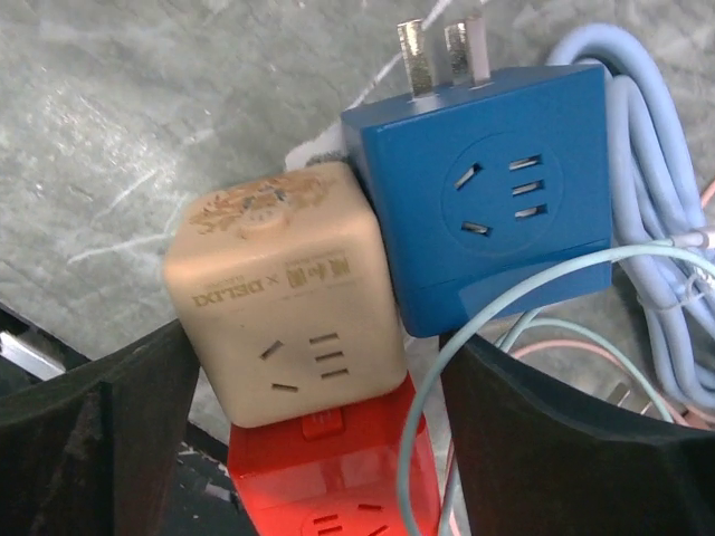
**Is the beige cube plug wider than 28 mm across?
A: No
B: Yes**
B

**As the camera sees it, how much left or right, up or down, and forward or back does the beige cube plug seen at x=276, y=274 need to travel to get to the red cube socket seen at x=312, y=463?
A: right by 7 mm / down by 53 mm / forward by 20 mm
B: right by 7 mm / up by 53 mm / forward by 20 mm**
A

